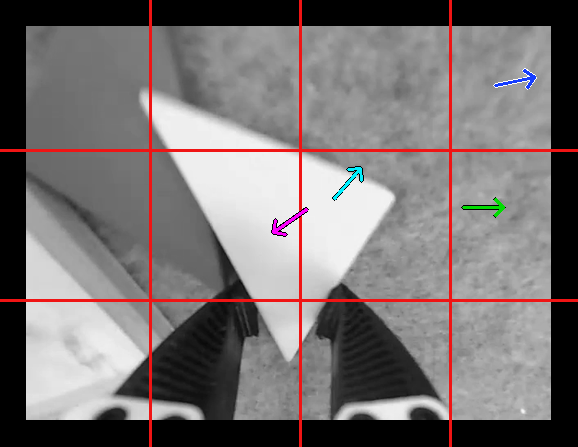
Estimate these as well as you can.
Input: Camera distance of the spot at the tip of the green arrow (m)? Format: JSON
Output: {"answer_m": 0.113}
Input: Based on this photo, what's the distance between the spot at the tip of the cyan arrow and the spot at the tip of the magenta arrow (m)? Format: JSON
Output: {"answer_m": 0.031}
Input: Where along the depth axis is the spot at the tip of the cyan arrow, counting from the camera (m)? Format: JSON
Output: {"answer_m": 0.107}
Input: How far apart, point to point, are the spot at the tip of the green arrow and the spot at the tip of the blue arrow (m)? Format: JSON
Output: {"answer_m": 0.037}
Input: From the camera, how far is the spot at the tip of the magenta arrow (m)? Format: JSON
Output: {"answer_m": 0.103}
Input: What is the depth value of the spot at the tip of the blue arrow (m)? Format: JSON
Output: {"answer_m": 0.094}
